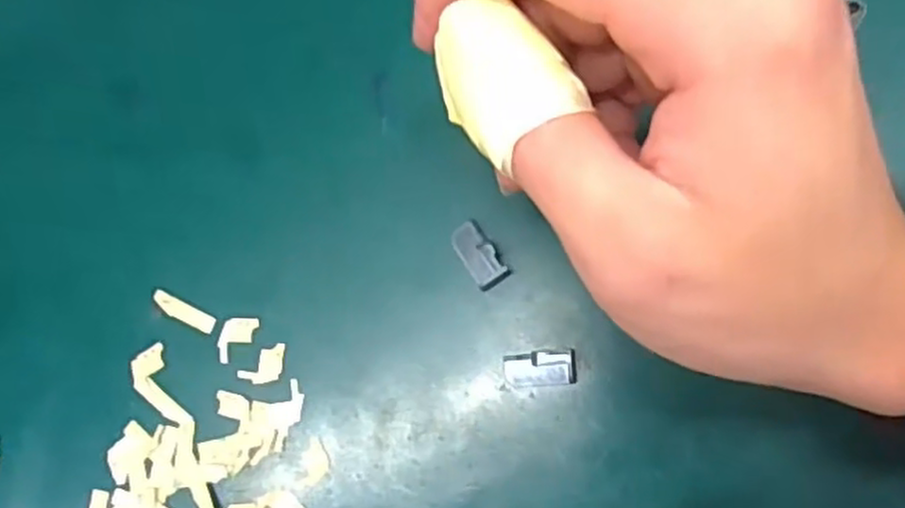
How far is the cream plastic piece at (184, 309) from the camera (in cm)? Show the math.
Endpoints: (152, 296), (215, 328)
Real size ≈ 2.3 cm
Apparent size = √((215 − 152)² + (328 − 296)²) = 71 px
Focal length ≈ 750 px
Depth = focal length × real size ÷ apparent size = 750 × 2.3 ÷ 71 = 24.3 cm
